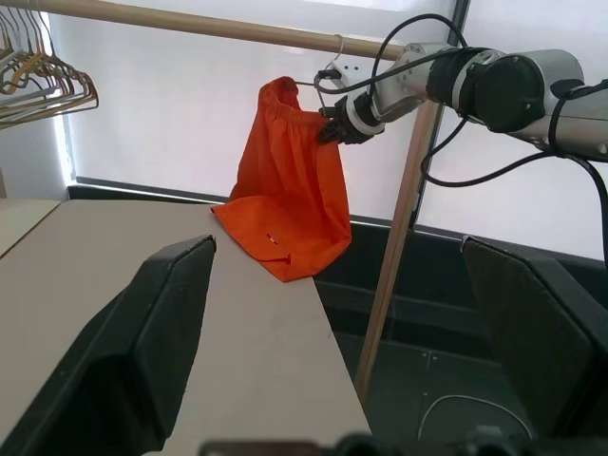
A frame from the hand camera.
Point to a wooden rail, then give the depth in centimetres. (189, 24), 60 centimetres
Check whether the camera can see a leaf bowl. No
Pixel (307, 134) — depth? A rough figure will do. Around 58 centimetres
